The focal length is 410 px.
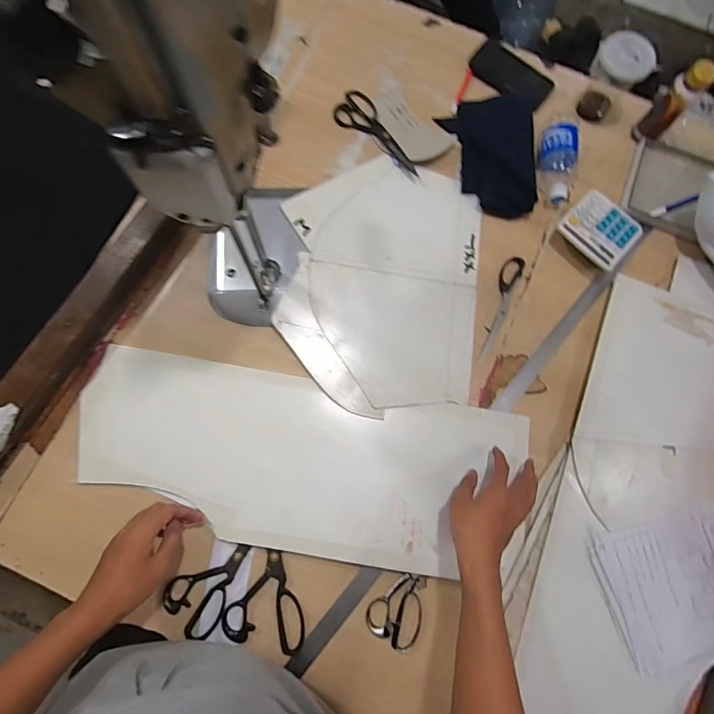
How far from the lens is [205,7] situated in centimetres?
25.8

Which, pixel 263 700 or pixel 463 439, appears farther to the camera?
pixel 463 439

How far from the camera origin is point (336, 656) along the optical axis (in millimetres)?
577

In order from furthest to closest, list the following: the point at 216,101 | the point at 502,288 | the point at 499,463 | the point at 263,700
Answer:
the point at 502,288, the point at 499,463, the point at 263,700, the point at 216,101

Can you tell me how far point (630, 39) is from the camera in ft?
2.421

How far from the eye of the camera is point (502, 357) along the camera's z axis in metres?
0.699

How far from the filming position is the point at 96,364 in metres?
0.660

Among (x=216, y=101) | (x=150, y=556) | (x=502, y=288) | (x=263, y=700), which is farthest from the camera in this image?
(x=502, y=288)

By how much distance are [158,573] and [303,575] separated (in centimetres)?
19.8

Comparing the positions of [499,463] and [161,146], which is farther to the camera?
[499,463]

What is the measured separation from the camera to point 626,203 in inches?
30.89

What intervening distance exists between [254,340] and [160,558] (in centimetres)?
33.2

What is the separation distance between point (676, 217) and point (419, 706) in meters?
0.943

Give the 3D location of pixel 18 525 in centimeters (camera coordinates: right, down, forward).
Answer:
(-49.6, 24.6, 59.9)

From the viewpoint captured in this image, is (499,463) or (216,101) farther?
(499,463)

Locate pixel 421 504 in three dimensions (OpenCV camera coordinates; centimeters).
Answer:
(9.8, 22.3, 61.8)

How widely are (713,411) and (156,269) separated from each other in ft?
3.138

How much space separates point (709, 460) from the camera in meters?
0.650

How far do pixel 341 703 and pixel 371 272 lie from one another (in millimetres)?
642

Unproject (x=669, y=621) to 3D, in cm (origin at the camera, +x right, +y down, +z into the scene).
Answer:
(45.2, 38.2, 59.2)

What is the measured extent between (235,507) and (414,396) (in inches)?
12.70

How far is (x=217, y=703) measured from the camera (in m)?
0.343

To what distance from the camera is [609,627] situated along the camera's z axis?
23.00 inches
